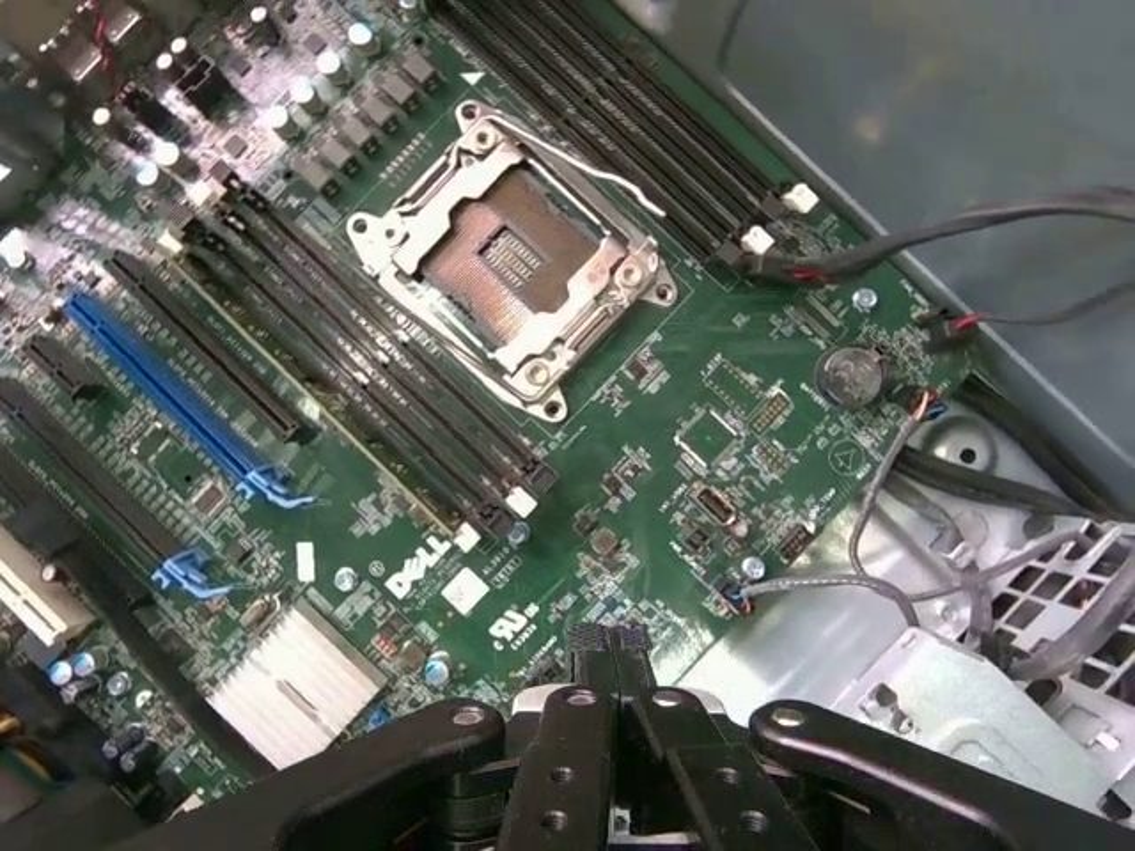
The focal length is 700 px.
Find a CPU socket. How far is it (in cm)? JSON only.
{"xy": [506, 256], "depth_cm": 24.4}
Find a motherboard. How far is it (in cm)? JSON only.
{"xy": [399, 380], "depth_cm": 24.1}
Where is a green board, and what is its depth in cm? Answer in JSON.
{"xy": [696, 398], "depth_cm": 24.3}
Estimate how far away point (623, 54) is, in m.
0.243
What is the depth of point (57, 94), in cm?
24.1
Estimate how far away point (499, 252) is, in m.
0.244
